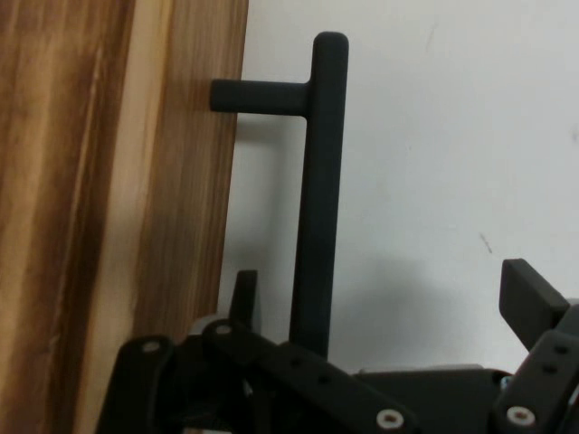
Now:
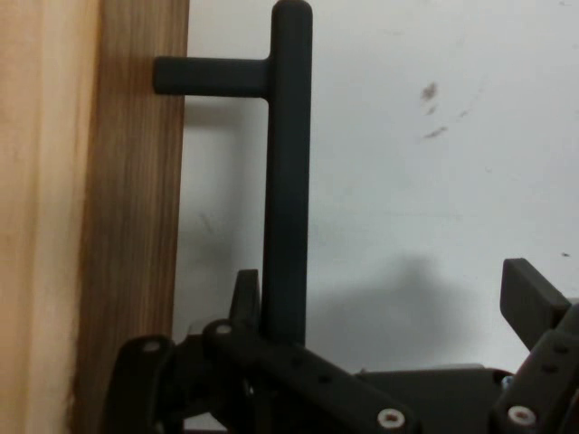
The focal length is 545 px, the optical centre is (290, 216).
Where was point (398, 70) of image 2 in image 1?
out of view
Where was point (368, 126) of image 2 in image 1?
out of view
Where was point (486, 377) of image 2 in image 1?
on the gripper
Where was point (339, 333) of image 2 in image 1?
out of view
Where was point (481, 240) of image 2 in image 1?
out of view
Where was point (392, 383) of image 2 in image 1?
on the gripper
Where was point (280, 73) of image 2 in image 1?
moved
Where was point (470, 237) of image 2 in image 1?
out of view
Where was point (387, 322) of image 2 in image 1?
out of view
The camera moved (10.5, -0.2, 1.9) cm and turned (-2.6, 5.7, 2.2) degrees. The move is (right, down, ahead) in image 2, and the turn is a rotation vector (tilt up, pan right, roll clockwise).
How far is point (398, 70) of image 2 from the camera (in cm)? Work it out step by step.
In image 1: out of view, so can't triangulate
Depth by eye ≈ 25.5 cm
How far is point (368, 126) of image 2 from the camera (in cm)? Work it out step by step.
In image 1: out of view, so can't triangulate
Depth by eye ≈ 25.1 cm
